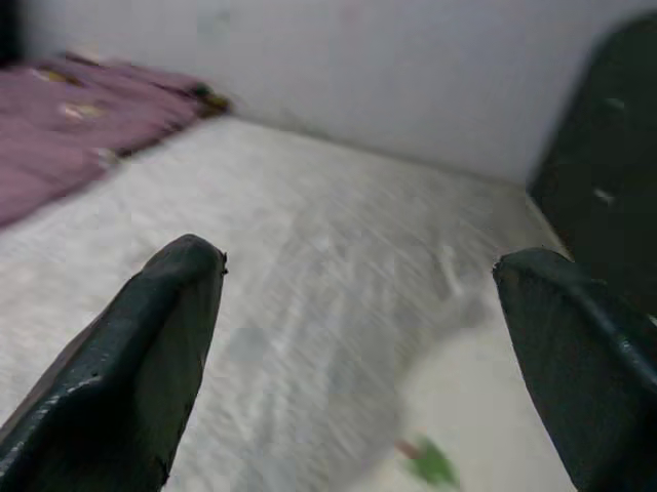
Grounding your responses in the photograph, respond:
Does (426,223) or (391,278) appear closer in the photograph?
(391,278)

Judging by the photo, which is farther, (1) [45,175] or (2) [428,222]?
(2) [428,222]

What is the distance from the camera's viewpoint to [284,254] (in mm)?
798

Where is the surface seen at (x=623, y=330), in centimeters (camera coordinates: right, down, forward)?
(4.5, 1.3, 6.4)

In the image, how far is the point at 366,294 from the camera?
0.742m

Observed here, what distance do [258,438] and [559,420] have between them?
1.482 ft

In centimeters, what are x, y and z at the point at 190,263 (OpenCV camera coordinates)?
(-2.6, 0.4, 8.0)

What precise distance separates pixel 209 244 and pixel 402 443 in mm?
339

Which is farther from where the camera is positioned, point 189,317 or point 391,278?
point 391,278

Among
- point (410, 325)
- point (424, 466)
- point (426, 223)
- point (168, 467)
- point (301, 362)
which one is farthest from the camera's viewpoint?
point (426, 223)

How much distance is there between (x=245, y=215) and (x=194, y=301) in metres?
0.833

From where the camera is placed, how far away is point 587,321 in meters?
0.068

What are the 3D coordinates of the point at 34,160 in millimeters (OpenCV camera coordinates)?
(-612, -171, 880)

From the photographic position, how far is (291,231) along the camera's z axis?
876 millimetres

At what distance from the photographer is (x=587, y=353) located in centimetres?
6.8

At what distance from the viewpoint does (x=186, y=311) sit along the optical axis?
0.073m

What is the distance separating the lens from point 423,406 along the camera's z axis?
1.314 ft

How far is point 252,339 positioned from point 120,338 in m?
0.558

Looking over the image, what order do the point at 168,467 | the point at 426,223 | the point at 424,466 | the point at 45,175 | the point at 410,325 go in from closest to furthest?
the point at 168,467
the point at 424,466
the point at 410,325
the point at 45,175
the point at 426,223

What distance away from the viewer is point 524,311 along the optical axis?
8.9cm

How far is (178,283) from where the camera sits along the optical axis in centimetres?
7.2

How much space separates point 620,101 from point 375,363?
881mm
